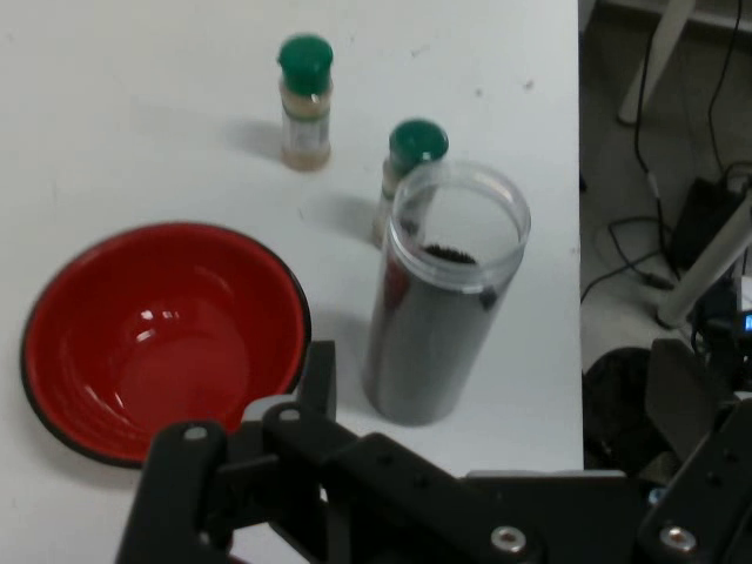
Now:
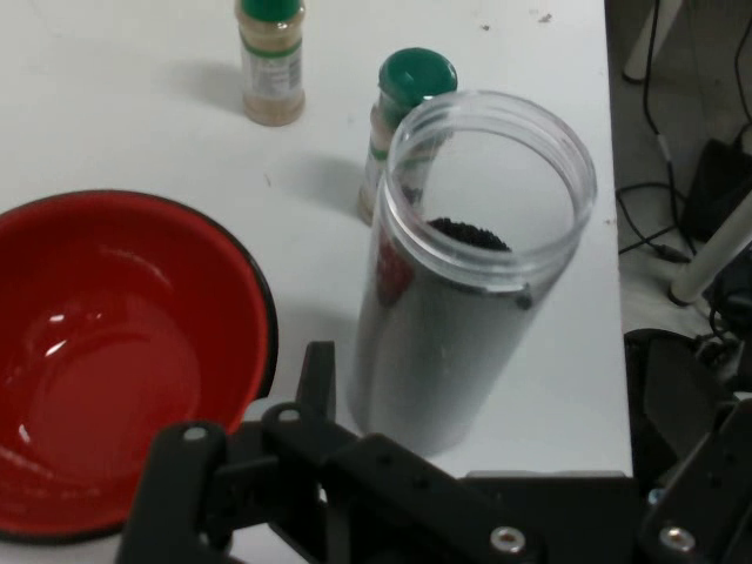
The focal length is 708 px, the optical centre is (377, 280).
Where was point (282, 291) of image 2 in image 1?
[314, 299]
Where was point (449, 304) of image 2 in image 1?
[434, 303]
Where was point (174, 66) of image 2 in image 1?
[228, 122]
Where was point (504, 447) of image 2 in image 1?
[483, 422]
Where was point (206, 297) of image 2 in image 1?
[257, 303]
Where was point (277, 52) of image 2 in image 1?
[311, 117]
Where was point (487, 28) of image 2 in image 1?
[480, 94]
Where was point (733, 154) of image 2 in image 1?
[720, 191]
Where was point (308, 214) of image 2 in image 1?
[333, 241]
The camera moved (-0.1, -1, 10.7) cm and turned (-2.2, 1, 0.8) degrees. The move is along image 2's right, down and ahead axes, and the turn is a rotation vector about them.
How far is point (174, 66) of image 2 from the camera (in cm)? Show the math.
Match in image 1: (228, 122)
Lens distortion: small
Corrected for the turn = (228, 122) rotated by (2.2, -1, -0.8) degrees = (211, 95)
Shift in x = 211 - 174 = 37 px
Pixels from centre = 211 - 377 = -166 px
Depth = (focal length × move right - pixels from centre × move ahead) / shift = (708 × (-0.1) - (-166) × 10.7) / 37 = (-70.8 - (-1776.2)) / 37 = 1705.4 / 37 = 46.1 cm
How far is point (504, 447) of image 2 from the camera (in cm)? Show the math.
Match in image 1: (483, 422)
Lens distortion: small
Corrected for the turn = (483, 422) rotated by (2.2, -1, -0.8) degrees = (471, 392)
Shift in y = 392 - 447 = -55 px
Pixels from centre = 392 - 280 = 112 px
Depth = (focal length × move down - pixels from centre × move ahead) / shift = (708 × (-1) - 112 × 10.7) / (-55) = (-708 - 1198.4) / (-55) = -1906.4 / (-55) = 34.7 cm
